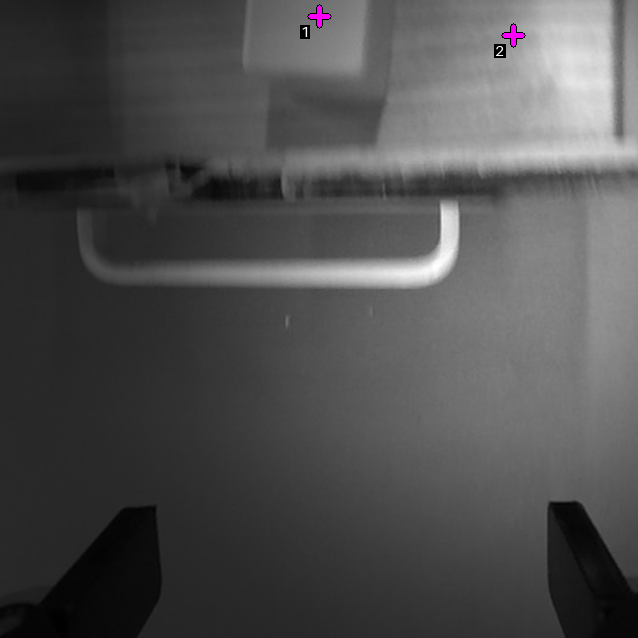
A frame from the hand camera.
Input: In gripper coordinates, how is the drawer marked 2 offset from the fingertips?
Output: 0.063 m right, then 0.149 m up, then 0.141 m forward.
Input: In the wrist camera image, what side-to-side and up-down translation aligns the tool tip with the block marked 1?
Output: 0.018 m left, then 0.147 m up.
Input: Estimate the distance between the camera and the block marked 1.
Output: 0.250 m.
